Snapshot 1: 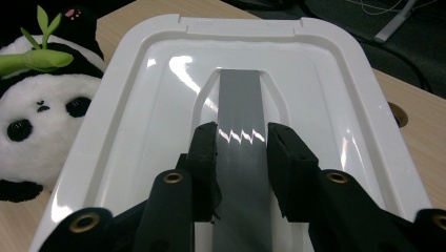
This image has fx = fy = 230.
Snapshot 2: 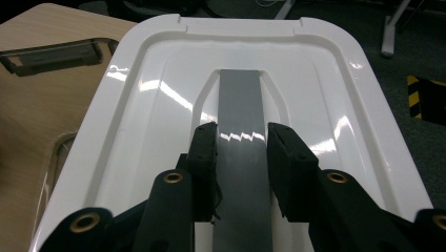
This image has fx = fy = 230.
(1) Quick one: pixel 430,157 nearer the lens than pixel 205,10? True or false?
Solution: true
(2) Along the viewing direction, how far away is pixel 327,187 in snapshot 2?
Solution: The distance from the camera to pixel 327,187 in snapshot 2 is 2.5 inches.
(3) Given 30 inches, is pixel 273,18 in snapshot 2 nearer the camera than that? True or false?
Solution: false
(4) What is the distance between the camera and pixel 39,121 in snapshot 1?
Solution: The range from the camera to pixel 39,121 in snapshot 1 is 7.9 inches.
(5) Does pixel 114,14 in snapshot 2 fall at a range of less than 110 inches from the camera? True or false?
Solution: true
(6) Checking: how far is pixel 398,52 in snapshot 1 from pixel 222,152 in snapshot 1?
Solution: Pixel 222,152 in snapshot 1 lies at a distance from pixel 398,52 in snapshot 1 of about 69.9 inches.
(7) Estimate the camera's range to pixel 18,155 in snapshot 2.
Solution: Relative to the camera, pixel 18,155 in snapshot 2 sits at a depth of 12.4 inches.
